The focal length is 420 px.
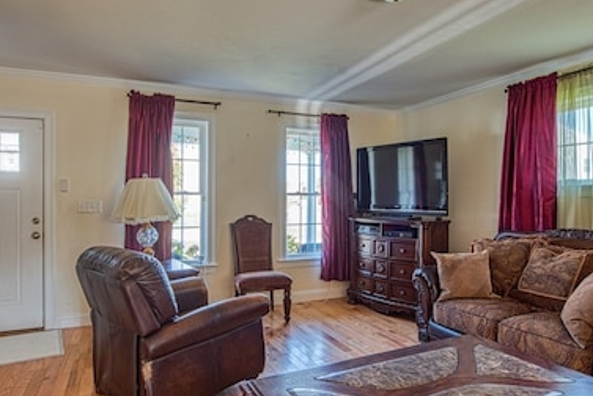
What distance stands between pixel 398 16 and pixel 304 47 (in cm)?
81

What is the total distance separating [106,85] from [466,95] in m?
3.71

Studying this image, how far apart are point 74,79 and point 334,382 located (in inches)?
147

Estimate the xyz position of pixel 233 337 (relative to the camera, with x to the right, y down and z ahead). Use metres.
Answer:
(-0.38, 0.84, 2.53)

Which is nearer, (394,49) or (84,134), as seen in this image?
(394,49)

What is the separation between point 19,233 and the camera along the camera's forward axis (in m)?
3.84

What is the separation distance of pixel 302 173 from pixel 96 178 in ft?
7.39

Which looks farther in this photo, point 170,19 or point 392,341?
point 392,341

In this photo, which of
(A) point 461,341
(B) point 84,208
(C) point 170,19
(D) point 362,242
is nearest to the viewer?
(A) point 461,341

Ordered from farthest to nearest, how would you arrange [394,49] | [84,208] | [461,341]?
[84,208]
[394,49]
[461,341]

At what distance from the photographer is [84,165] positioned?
4043 millimetres

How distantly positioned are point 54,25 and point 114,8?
57 centimetres

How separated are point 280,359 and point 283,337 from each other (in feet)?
1.69

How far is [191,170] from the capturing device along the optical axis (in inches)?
180

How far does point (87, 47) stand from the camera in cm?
325

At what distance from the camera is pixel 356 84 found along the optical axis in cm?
426

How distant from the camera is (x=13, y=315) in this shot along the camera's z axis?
3.84 m

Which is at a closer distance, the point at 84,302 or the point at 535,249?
the point at 535,249

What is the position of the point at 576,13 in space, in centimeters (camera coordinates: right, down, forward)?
(176, -116, 262)

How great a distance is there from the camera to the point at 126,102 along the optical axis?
4189 millimetres

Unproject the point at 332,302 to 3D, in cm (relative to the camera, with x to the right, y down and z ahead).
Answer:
(43, 125, 497)

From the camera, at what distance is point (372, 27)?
287 cm

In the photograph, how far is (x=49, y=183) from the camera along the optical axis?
3920mm
